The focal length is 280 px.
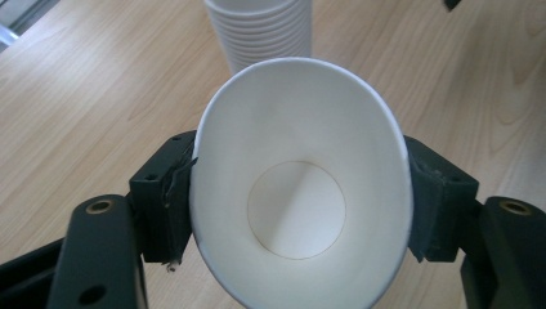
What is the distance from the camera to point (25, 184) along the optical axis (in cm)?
25.1

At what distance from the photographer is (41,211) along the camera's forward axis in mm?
239

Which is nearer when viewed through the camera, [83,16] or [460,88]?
[460,88]

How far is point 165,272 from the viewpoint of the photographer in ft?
0.68

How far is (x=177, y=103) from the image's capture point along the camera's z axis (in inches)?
10.46

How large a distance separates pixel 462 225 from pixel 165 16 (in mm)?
347

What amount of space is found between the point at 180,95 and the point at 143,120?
0.04 m

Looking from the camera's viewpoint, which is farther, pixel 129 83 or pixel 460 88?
pixel 129 83

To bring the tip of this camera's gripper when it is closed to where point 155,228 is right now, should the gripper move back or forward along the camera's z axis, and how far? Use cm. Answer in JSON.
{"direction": "back", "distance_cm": 3.8}

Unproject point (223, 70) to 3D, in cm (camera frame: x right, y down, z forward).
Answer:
(-4.9, -8.3, 27.5)

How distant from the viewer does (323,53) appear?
26.7 centimetres

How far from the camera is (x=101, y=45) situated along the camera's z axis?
1.017ft

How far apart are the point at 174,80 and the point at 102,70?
8.7 centimetres

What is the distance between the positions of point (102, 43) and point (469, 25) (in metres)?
0.38

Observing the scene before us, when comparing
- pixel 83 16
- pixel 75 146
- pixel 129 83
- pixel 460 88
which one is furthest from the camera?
pixel 83 16

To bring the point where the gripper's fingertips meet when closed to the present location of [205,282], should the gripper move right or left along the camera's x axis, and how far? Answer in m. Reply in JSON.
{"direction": "left", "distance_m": 0.059}

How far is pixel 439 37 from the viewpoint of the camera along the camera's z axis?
25.8cm

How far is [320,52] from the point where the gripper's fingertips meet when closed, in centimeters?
18.9

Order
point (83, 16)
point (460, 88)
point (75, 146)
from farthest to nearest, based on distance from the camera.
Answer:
1. point (83, 16)
2. point (75, 146)
3. point (460, 88)

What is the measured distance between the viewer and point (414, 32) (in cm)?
26.4

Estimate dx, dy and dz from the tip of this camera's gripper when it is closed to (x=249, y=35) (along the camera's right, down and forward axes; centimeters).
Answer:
(-2.5, -7.8, 6.6)

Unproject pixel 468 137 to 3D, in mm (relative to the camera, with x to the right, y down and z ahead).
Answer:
(153, -14, 218)

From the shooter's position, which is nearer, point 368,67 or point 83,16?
point 368,67

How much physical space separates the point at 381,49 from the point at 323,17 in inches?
2.74

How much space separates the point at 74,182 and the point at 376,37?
308mm

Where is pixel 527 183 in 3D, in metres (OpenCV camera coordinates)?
(0.183, 0.021, 0.200)

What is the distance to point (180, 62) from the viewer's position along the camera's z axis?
28.5 centimetres
